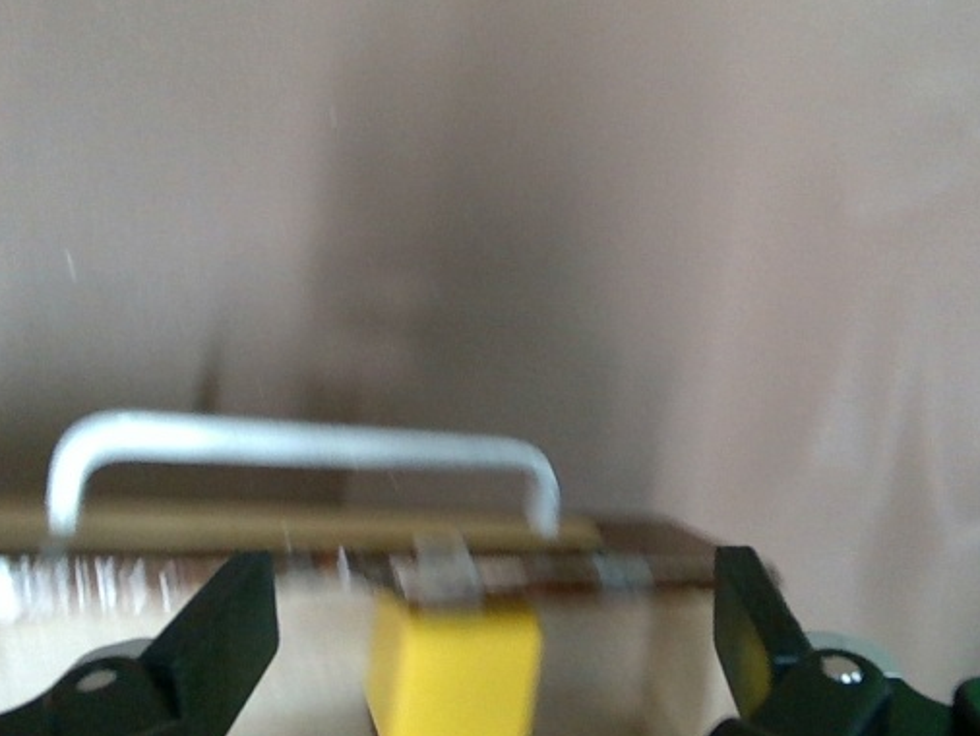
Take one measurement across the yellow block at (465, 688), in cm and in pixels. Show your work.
Actual size ≈ 6.3 cm
Edge pixels: (366, 683), (536, 693)
Apparent size = sqrt((536 - 366)^2 + (693 - 683)^2) = 170 px
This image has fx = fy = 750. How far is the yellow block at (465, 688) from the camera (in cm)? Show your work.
Distance from the camera = focal length * actual size / apparent size = 750 * 6.3 / 170 = 27.8 cm
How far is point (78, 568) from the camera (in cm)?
23.6
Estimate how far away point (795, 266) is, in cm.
51.4
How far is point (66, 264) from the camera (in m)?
0.356
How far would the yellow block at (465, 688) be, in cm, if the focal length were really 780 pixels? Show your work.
Distance from the camera = focal length * actual size / apparent size = 780 * 6.3 / 170 = 28.9 cm
